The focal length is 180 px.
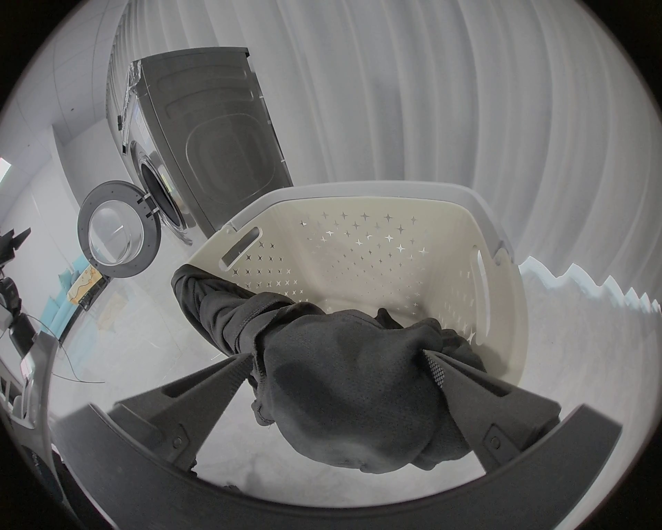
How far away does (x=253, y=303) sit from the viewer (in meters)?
0.17

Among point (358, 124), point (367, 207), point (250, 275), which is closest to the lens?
point (367, 207)

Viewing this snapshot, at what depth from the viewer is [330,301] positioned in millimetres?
538

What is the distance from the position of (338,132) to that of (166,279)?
1.40 m

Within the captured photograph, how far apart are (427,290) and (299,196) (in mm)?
322

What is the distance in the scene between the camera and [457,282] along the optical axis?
0.23 m

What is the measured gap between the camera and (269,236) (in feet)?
1.21

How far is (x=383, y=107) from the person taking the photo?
1.278 feet

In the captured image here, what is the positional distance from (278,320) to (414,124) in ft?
1.72

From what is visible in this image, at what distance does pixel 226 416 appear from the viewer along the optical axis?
13.84 inches

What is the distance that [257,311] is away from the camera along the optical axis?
0.16 metres

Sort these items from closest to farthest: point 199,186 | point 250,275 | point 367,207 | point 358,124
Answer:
point 367,207 < point 250,275 < point 199,186 < point 358,124

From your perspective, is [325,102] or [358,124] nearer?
[325,102]

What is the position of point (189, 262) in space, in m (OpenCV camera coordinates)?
(-0.220, -0.004, 0.234)

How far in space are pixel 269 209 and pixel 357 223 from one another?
182 mm

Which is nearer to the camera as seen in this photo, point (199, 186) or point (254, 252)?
point (254, 252)

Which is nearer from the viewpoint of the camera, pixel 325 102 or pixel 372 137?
pixel 325 102

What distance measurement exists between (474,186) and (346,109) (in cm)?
42.9

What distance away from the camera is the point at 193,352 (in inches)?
20.84

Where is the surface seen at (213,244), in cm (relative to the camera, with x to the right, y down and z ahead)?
(-20.3, -3.5, 27.2)

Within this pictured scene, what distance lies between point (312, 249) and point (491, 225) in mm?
358

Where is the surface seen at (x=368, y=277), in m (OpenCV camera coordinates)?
(0.087, 0.029, 0.417)

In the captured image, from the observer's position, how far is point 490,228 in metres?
0.14
